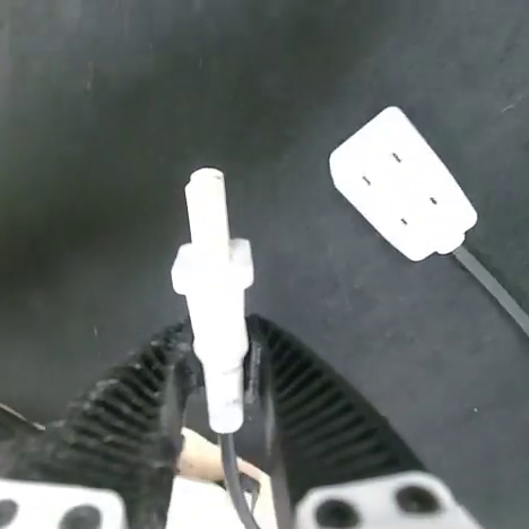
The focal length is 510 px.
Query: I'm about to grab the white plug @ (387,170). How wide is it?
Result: Roughly 3.0 cm.
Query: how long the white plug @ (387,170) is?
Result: Around 5.6 cm, longest side.
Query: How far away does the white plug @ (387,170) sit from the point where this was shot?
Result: Around 17.1 cm.
